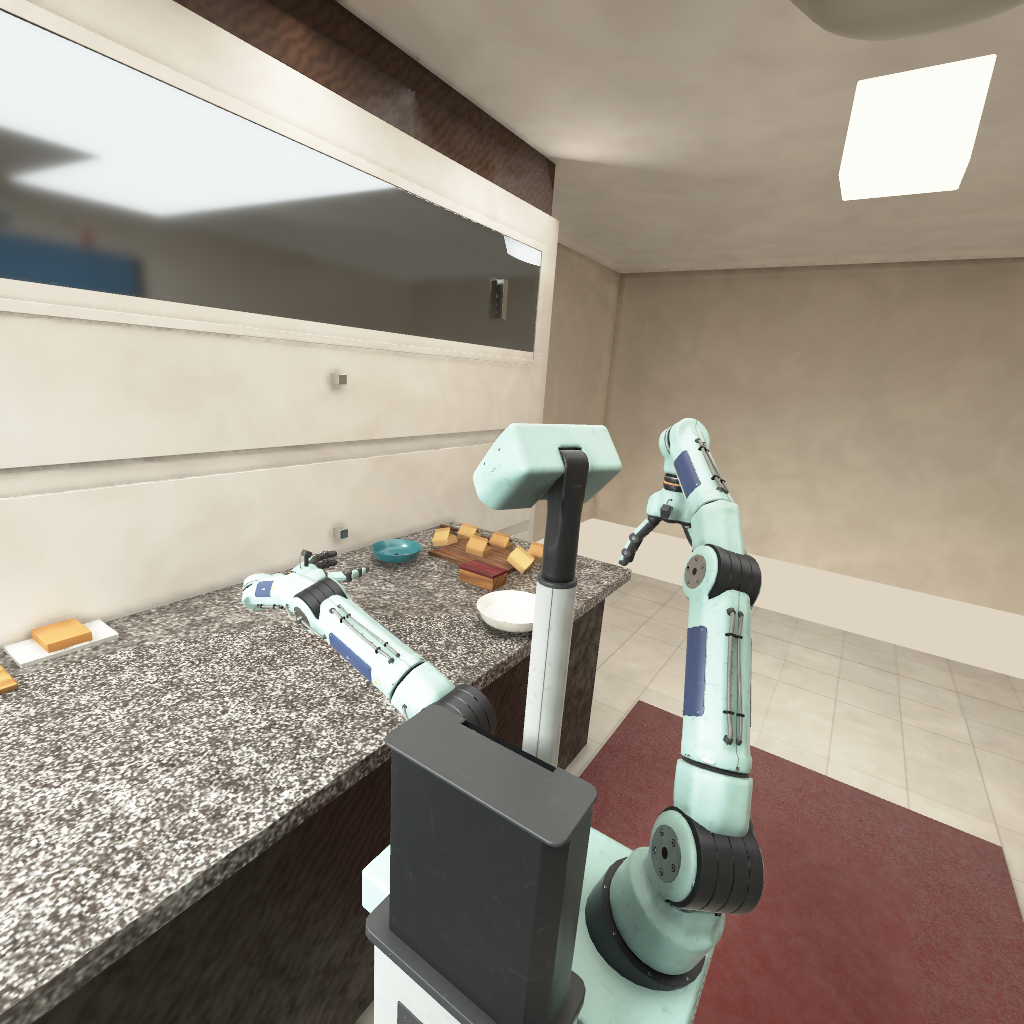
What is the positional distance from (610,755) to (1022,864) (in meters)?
1.654

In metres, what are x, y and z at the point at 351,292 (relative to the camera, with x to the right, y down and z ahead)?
(-0.647, -0.885, 2.124)

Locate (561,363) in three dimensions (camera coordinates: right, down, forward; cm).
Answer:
(51.2, -153.7, 545.1)

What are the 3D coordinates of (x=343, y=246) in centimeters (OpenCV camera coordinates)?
(-65.7, -103.5, 205.2)

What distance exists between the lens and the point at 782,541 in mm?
5696

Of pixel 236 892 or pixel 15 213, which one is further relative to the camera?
pixel 15 213

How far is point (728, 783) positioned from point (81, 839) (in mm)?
1076

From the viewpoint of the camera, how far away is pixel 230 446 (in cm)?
184.1

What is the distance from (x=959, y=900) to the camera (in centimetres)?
192.2

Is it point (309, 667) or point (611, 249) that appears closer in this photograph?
point (309, 667)

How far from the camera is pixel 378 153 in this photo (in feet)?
6.944

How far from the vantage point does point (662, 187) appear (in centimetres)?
337.7

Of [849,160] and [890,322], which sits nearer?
[849,160]

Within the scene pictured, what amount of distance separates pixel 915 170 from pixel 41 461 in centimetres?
190.1

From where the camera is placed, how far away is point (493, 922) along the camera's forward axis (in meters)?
0.589

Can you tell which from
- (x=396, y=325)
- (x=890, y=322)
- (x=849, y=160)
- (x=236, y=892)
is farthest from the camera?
(x=890, y=322)

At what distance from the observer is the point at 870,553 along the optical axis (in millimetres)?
5265

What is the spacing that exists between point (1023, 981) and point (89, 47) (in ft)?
12.454

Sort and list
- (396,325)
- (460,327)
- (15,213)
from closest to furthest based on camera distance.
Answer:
(15,213) → (396,325) → (460,327)

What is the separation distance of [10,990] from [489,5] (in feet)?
8.836

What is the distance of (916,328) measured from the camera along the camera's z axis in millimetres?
4769

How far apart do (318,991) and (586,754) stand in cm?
151.5

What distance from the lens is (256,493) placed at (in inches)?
77.05
